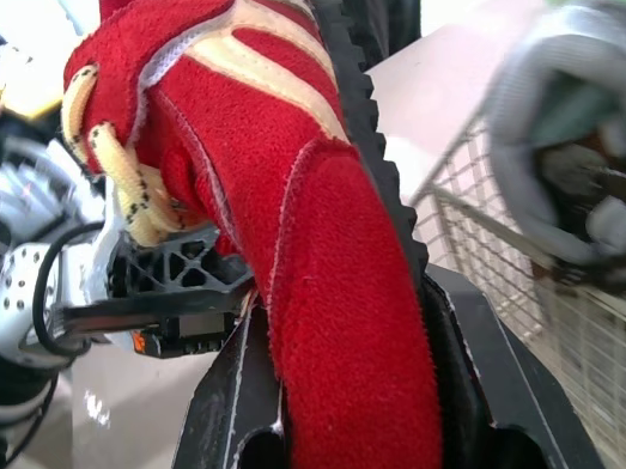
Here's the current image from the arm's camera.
The depth at the point at (105, 455) is 33.6 cm.
The distance from the camera to the point at (135, 23) exceeds that to the point at (238, 148) by 2.0 cm.
The point at (174, 102) has a depth from the camera of 8.2 cm.
The point at (591, 12) is at a depth of 12.9 cm.
Between the point at (206, 32) and the point at (341, 200), the lens is nearest to the point at (341, 200).
A string stretched from the point at (174, 102) to the point at (238, 148) would measure 2.0 cm.
